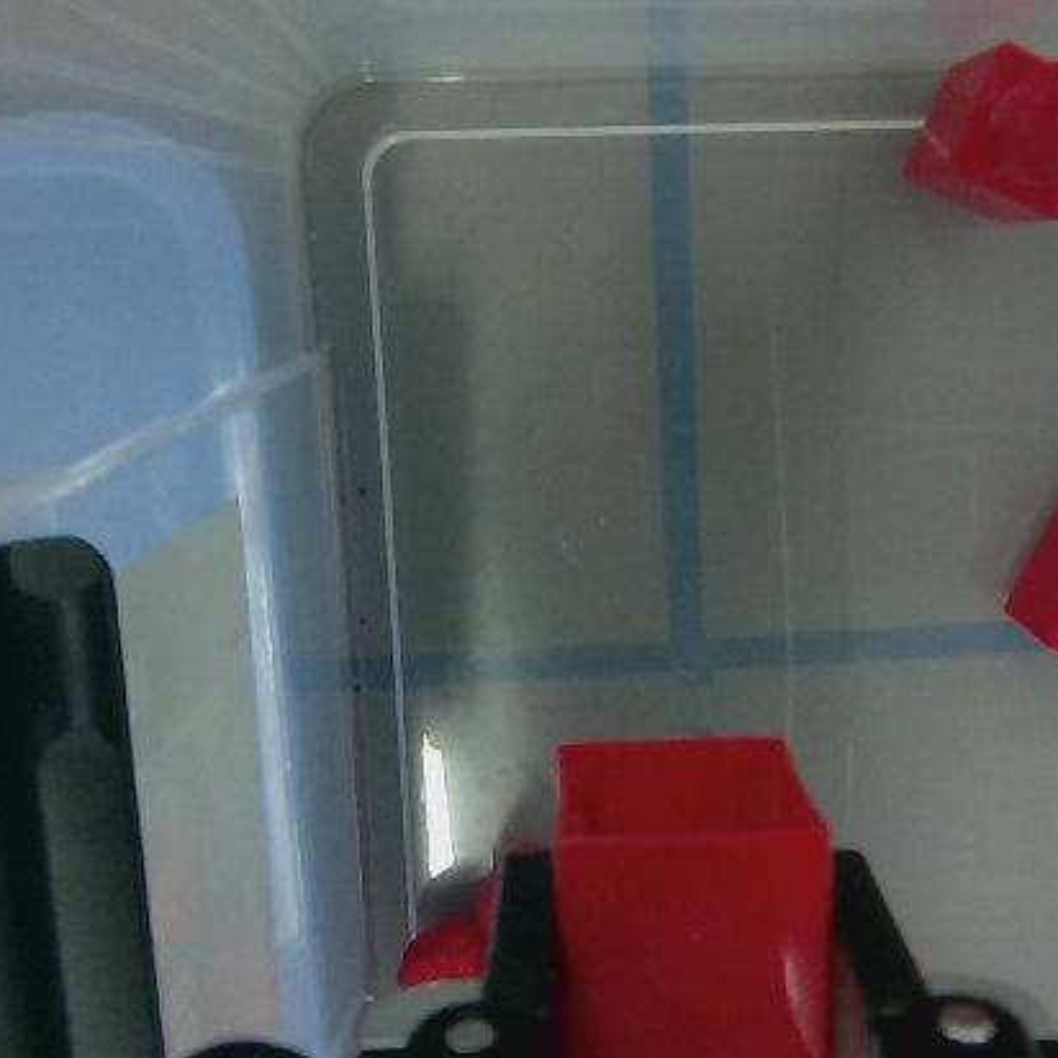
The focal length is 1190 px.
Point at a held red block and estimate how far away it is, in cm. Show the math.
Position in the image: (694, 915)
Endpoints: (555, 921), (833, 921)
Size in pixels = 833 − 555 = 278 px
Actual size ≈ 3.1 cm
Depth = focal length × actual size / size in pixels = 1190 × 3.1 / 278 = 13.3 cm
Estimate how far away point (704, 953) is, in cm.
12.9
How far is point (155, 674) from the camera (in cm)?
20.9
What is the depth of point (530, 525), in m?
0.317
